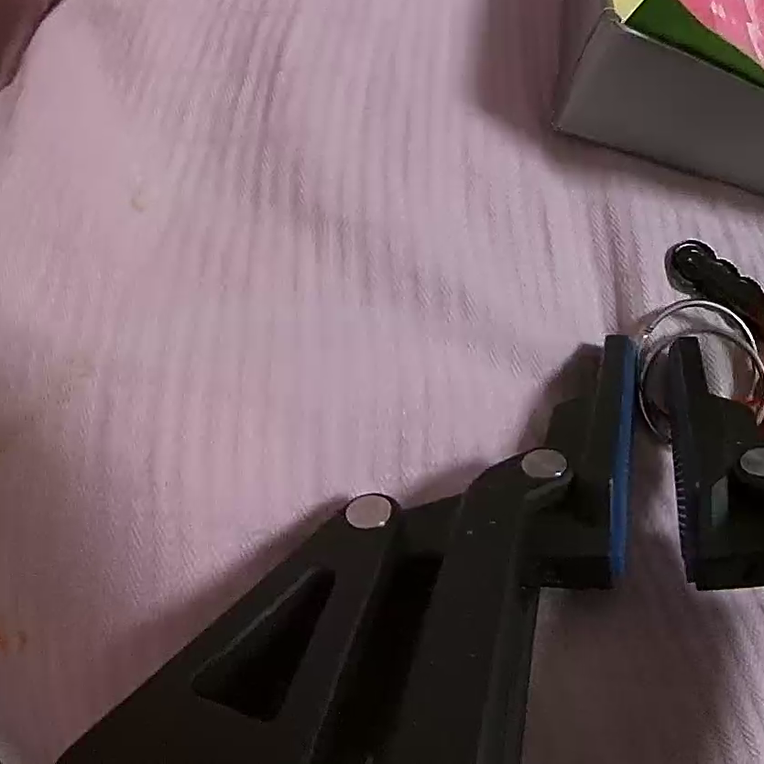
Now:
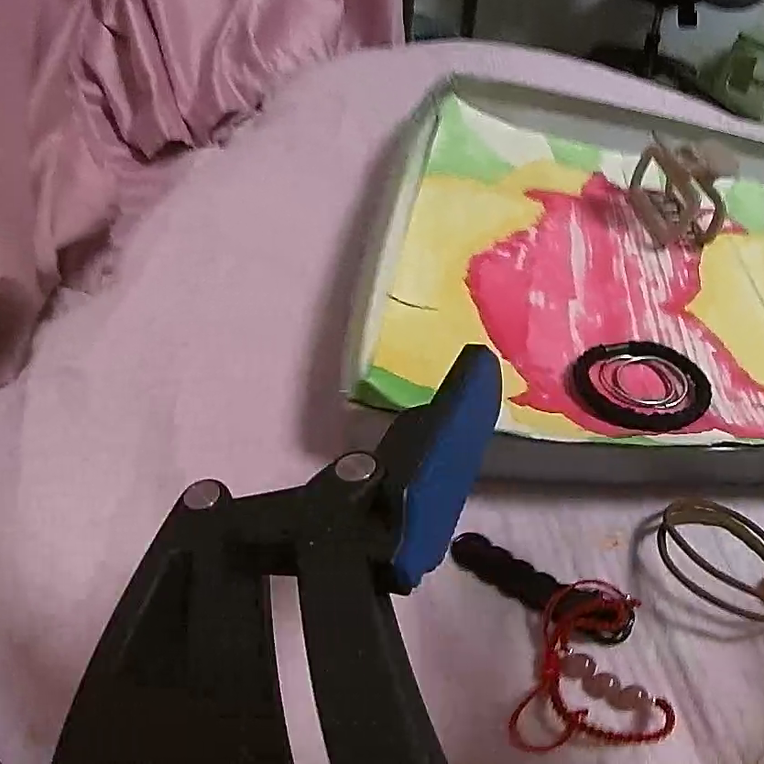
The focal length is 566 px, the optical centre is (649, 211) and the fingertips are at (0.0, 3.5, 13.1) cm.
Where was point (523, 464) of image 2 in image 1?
[744, 160]
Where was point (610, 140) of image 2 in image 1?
out of view
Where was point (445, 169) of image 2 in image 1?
out of view
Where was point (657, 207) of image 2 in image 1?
out of view
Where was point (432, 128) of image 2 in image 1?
out of view
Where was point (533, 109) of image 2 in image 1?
out of view
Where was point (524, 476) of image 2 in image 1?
[735, 181]
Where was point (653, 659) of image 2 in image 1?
out of view
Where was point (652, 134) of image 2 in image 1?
out of view
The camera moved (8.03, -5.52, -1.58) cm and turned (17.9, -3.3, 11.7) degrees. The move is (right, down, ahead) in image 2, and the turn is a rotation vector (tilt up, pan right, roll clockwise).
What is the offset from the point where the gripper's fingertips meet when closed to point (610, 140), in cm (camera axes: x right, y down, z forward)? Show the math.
Match in image 1: out of view, so can't triangulate
Depth by eye ≈ 37.8 cm
Right of the camera = (x − centre x) × depth ÷ focal length = (610 − 649) × 37.8 ÷ 566 = -2.6 cm
Down from the camera = (y − centre y) × depth ÷ focal length = (140 − 211) × 37.8 ÷ 566 = -4.7 cm
Offset = (right, down, depth) − fingertips = (-2.6, -4.7, 37.8) − (0.0, 3.5, 13.1) = (-2.6, -8.2, 24.7) cm
Between the fingers? no
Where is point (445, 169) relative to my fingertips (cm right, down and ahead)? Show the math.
Match in image 1: out of view, so can't triangulate
Depth by eye ≈ 29.6 cm
Right of the camera ≈ -11.2 cm
Down from the camera ≈ -2.3 cm
Offset = (right, down, depth) − fingertips = (-11.2, -2.3, 29.6) − (0.0, 3.5, 13.1) = (-11.2, -5.8, 16.5) cm
Between the fingers? no
